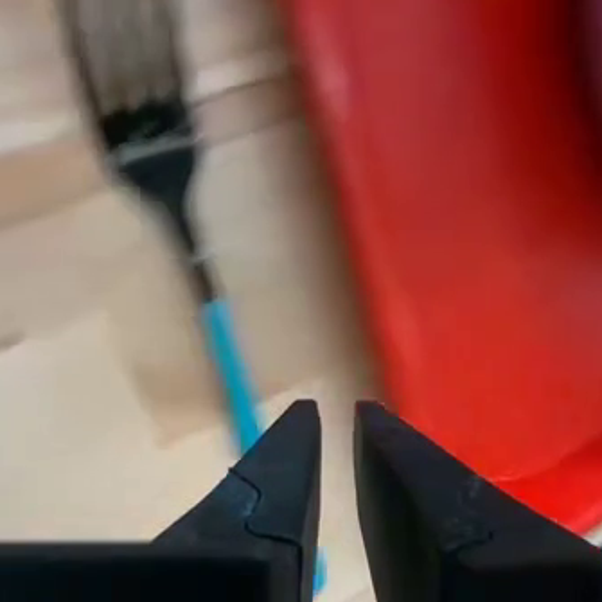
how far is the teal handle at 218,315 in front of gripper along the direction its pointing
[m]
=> 0.065
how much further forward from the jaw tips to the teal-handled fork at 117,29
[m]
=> 0.061
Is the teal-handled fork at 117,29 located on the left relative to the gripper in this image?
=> yes
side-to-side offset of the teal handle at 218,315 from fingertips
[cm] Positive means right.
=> -3.1
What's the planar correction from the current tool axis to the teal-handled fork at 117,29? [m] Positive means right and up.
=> (-0.052, 0.076)
